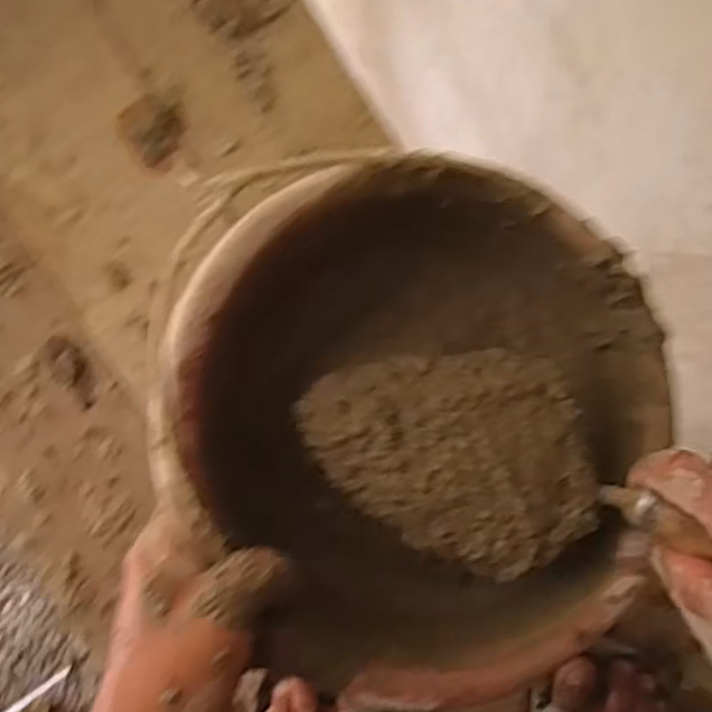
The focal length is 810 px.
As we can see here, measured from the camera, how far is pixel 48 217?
0.54m

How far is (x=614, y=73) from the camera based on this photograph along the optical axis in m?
0.91

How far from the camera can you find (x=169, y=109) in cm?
53.8

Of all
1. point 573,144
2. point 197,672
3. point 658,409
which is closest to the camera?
point 197,672

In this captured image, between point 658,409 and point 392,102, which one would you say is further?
point 392,102

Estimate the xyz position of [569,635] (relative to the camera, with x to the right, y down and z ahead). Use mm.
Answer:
(107, 140, 383)

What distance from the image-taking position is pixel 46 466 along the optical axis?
1.775 feet

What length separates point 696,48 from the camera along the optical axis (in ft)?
2.48

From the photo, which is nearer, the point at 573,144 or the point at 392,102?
the point at 573,144

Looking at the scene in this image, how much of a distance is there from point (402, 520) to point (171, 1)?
0.37 meters

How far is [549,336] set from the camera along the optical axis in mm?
432

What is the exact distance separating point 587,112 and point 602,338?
681 millimetres

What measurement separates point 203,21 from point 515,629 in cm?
41.3

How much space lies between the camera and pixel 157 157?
538 millimetres

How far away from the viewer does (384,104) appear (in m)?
2.06

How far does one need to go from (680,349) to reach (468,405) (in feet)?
2.90

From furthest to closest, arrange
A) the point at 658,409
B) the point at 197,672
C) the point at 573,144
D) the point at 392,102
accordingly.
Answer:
the point at 392,102 → the point at 573,144 → the point at 658,409 → the point at 197,672

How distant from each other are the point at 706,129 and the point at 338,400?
2.044ft

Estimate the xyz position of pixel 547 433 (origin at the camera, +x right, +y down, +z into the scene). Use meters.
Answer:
(0.090, 0.037, 0.365)

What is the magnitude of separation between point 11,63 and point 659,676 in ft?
1.86

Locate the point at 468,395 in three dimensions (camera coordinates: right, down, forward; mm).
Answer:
(52, 19, 363)

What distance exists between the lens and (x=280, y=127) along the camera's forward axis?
54.1cm
